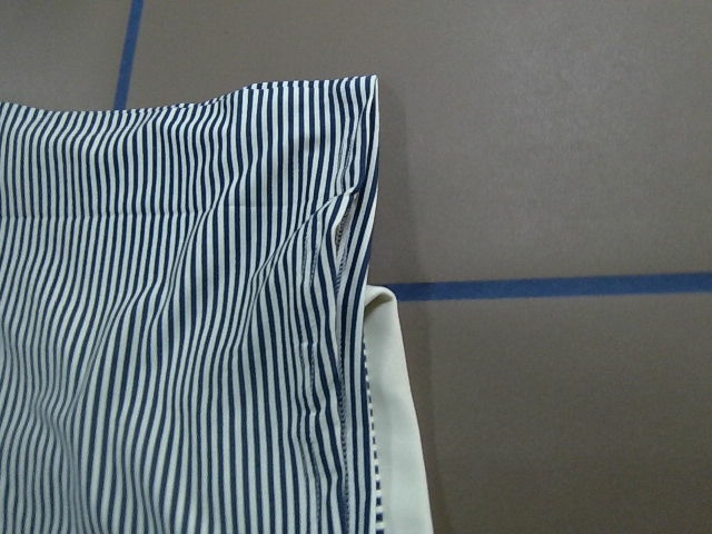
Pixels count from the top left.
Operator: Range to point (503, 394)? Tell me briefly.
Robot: Point (503, 394) is at a depth of 24.5 centimeters.
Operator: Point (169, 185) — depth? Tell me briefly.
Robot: The z-distance from the camera to point (169, 185) is 31.1 centimeters.
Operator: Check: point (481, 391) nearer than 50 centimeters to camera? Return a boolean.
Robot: true
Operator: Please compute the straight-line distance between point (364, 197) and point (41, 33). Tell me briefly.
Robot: The real-world distance between point (364, 197) and point (41, 33) is approximately 30.6 centimeters.
